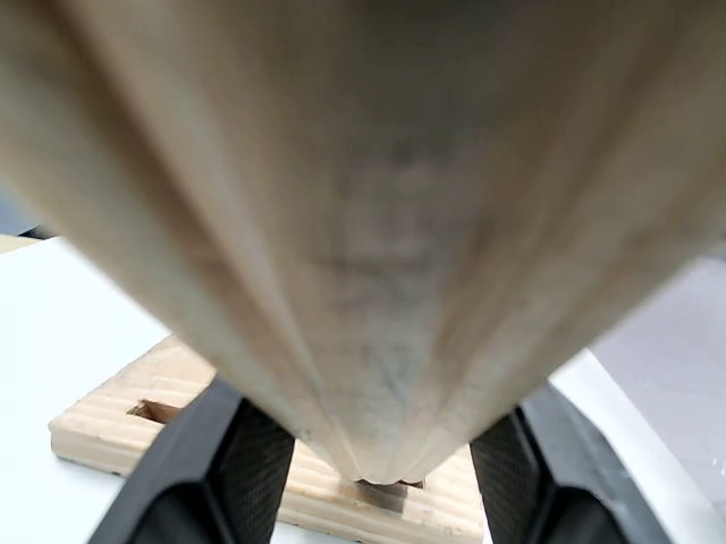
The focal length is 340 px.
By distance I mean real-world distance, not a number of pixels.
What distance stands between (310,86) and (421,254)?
0.020 metres

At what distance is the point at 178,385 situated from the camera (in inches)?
6.91

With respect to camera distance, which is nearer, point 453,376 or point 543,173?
point 543,173

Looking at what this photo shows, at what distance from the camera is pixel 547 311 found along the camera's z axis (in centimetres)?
4.4

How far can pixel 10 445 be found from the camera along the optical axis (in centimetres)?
18.0

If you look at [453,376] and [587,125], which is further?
[453,376]

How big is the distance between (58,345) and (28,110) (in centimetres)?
30.5

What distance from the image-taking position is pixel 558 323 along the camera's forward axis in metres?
0.046

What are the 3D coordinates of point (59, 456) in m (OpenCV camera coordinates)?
(-0.165, 0.084, 0.179)

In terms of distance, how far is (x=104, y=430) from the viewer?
0.564ft

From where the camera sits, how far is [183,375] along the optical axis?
0.593 feet

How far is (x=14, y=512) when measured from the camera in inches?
6.02

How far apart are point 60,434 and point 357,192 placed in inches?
8.90

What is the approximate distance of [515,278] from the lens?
41 millimetres

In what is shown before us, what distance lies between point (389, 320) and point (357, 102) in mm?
26

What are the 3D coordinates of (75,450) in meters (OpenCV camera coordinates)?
(-0.152, 0.078, 0.174)

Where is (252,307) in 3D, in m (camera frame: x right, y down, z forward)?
(-0.016, 0.001, 0.046)

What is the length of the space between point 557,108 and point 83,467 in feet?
0.817

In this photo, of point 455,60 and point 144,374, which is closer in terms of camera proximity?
point 455,60

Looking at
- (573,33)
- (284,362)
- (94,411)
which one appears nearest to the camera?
(573,33)

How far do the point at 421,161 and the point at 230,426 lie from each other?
53mm

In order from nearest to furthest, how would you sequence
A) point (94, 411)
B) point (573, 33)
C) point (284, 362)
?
point (573, 33) → point (284, 362) → point (94, 411)

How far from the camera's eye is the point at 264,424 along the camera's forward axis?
6.8 centimetres
